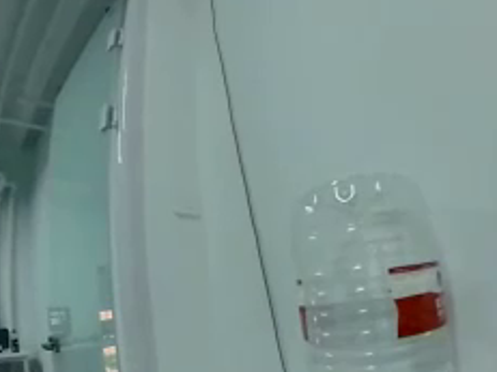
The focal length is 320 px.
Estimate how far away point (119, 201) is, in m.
0.879
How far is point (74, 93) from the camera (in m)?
1.327
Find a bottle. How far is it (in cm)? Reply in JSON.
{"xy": [371, 287], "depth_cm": 45.4}
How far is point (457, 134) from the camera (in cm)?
58.9
